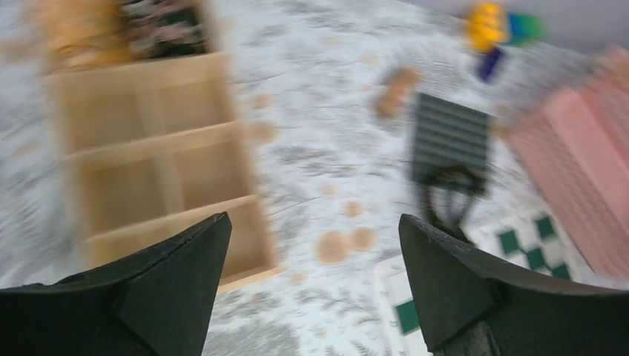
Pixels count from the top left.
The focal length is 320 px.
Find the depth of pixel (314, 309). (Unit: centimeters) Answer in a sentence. The camera's distance to pixel (314, 309) comes out to 36.4 centimetres.
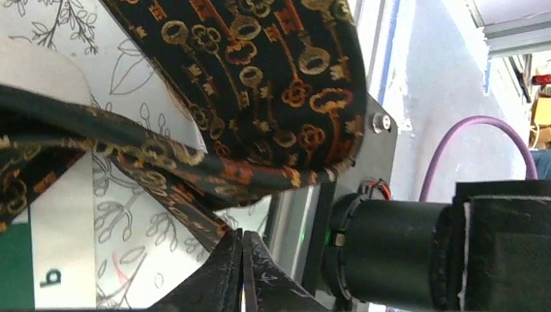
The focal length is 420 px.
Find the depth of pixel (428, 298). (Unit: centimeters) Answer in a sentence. The camera's distance to pixel (428, 298) comes out to 20.9 centimetres.
